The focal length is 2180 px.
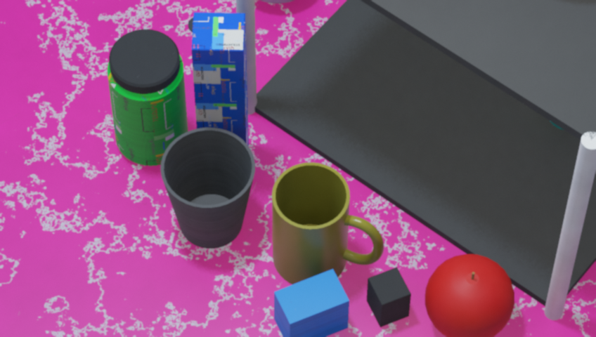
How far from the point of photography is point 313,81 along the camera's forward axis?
212.8cm

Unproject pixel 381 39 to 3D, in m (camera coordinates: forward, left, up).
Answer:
(2.155, -0.082, 0.127)

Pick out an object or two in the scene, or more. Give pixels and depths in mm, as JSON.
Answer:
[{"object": "jar", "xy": [146, 95], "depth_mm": 1983}, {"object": "cup", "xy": [209, 180], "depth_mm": 2050}]

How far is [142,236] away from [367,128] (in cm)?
24.2

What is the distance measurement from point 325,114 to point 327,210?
0.128 meters

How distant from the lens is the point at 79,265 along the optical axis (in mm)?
2030

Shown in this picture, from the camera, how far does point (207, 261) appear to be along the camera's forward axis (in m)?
2.032

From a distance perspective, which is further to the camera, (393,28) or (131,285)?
(393,28)

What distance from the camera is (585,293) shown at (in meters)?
2.017

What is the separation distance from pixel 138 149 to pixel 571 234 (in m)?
0.435

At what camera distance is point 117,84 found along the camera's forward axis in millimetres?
1990

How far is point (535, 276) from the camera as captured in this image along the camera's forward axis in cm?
201.5

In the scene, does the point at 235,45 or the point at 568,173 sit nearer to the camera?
the point at 235,45

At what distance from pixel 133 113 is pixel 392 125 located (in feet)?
0.857

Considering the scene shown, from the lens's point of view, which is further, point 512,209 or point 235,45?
point 512,209

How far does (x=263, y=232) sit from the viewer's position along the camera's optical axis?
6.722 feet

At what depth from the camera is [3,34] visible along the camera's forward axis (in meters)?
2.167

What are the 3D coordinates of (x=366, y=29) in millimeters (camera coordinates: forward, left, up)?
(2161, -68, 138)
